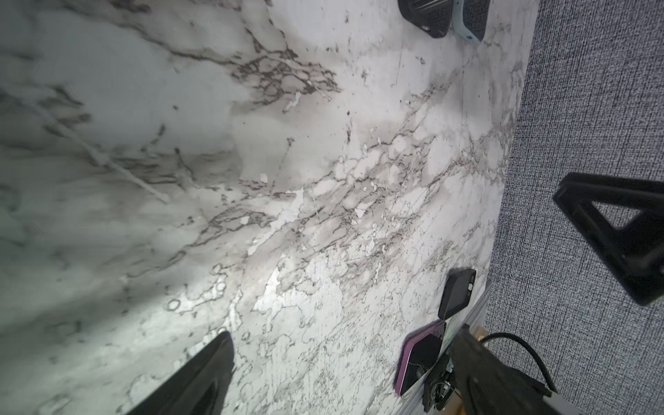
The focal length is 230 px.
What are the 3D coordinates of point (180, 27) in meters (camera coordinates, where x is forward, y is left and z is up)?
(0.092, 0.064, 0.069)

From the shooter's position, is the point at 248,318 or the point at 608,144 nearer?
the point at 248,318

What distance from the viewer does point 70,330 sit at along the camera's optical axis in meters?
0.086

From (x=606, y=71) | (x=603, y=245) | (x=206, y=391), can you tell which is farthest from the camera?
(x=606, y=71)

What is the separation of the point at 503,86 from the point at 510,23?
84mm

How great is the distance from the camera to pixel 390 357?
0.936ft

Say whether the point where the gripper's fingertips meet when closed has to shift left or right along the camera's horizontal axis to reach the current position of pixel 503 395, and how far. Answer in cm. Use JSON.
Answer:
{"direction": "right", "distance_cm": 4.7}

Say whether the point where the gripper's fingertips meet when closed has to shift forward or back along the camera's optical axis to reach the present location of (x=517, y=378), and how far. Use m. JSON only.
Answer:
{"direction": "back", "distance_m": 0.028}

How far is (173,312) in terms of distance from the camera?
0.109 m

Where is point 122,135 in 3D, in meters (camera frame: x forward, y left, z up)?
(0.086, 0.081, 0.027)

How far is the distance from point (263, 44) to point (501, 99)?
0.447 meters

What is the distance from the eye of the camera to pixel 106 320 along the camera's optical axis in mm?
92

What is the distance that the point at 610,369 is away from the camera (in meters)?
0.529

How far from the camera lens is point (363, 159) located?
18.2cm

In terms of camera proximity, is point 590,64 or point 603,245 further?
point 590,64

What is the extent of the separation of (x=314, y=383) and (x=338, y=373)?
28mm

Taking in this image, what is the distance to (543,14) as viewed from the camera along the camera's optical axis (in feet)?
1.675

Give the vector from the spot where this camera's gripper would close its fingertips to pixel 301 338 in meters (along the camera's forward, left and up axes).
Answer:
(0.077, 0.028, -0.036)

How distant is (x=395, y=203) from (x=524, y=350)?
683mm

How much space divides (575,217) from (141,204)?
10.32 inches

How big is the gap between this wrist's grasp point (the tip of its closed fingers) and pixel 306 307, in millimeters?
80

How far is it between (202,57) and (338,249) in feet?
0.440

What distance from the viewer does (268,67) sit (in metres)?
0.119

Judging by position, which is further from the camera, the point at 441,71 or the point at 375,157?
the point at 441,71

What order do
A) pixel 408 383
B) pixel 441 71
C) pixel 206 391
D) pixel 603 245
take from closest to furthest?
pixel 206 391 → pixel 603 245 → pixel 441 71 → pixel 408 383

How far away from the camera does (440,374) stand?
0.069 m

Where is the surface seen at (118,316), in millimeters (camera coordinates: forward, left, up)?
(95, 91, -40)
